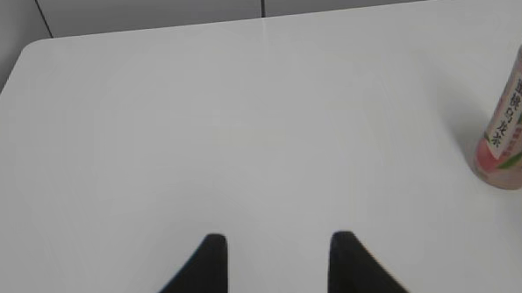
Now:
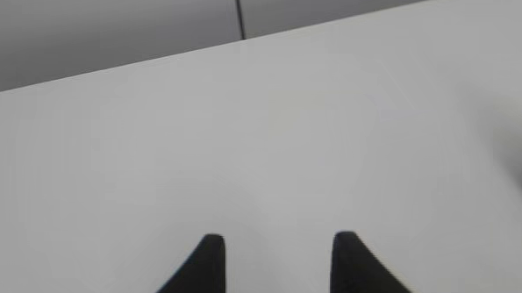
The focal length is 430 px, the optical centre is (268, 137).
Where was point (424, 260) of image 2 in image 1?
[380, 171]
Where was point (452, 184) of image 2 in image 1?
[411, 130]
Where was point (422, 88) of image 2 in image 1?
[406, 66]
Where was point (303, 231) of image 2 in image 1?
[301, 146]
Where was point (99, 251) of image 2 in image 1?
[158, 141]
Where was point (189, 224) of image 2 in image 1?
[222, 133]
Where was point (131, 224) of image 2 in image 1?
[180, 128]
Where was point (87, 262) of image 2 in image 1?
[149, 147]
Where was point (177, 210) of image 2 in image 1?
[214, 123]
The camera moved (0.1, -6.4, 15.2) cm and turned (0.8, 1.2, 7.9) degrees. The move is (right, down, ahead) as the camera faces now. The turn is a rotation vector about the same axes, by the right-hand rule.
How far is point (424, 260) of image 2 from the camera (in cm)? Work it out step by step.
Same point in image 1: (380, 171)
Lens distortion: small
Corrected for the turn = (380, 171) rotated by (-0.8, -1.2, -7.9) degrees = (375, 162)
Disparity in y = 162 - 260 = -98 px
Pixels from centre = 162 - 137 = 25 px
Depth = (focal length * move down - pixels from centre * move ahead) / disparity = (430 * (-6.4) - 25 * 15.2) / (-98) = (-2752 - 380) / (-98) = -3132 / (-98) = 32.0 cm
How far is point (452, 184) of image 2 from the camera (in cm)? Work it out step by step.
Same point in image 1: (411, 130)
Lens distortion: small
Corrected for the turn = (411, 130) rotated by (-0.8, -1.2, -7.9) degrees = (399, 117)
Disparity in y = 117 - 184 = -67 px
Pixels from centre = 117 - 137 = -20 px
Depth = (focal length * move down - pixels from centre * move ahead) / disparity = (430 * (-6.4) - (-20) * 15.2) / (-67) = (-2752 - (-304)) / (-67) = -2448 / (-67) = 36.5 cm
